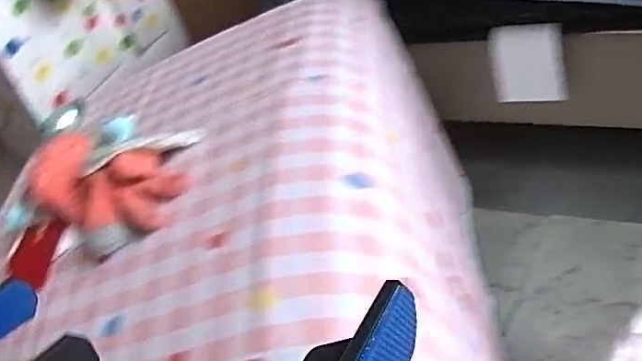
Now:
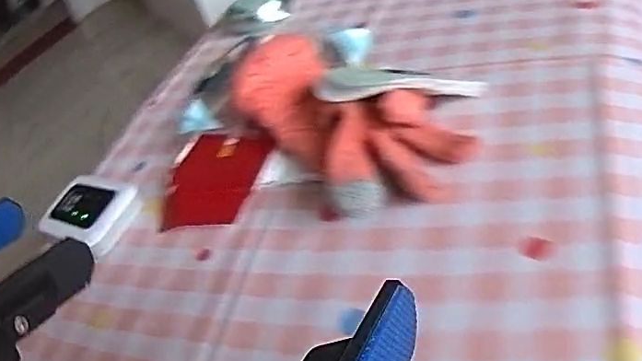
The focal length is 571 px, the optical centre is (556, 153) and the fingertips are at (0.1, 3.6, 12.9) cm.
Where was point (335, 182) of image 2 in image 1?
[90, 234]
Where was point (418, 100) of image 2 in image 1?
[150, 157]
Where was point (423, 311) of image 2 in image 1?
[146, 306]
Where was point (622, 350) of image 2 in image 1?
[260, 297]
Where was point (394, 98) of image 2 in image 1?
[123, 159]
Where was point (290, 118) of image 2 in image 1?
[72, 198]
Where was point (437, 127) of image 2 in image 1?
[164, 173]
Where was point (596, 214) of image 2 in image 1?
[258, 204]
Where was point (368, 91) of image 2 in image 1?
[106, 159]
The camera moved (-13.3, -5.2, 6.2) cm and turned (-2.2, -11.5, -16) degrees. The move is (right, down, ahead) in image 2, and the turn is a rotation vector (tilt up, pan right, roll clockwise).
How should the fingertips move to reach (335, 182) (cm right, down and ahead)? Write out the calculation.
Same point in image 1: (90, 234)
Lens distortion: too large to triangulate
Estimated depth ≈ 27.0 cm
Right of the camera ≈ -11.0 cm
Down from the camera ≈ 1.5 cm
From the fingertips = (right, down, depth) − fingertips = (-11.0, 1.5, 27.0) − (0.1, 3.6, 12.9) = (-11.1, -2.1, 14.1) cm
Would the fingertips close on that exact spot? no
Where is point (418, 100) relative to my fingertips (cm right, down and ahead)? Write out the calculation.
Same point in image 1: (150, 157)
Lens distortion: too large to triangulate
Estimated depth ≈ 30.6 cm
Right of the camera ≈ -7.6 cm
Down from the camera ≈ -2.9 cm
From the fingertips = (right, down, depth) − fingertips = (-7.6, -2.9, 30.6) − (0.1, 3.6, 12.9) = (-7.7, -6.5, 17.7) cm
Would the fingertips close on that exact spot? no
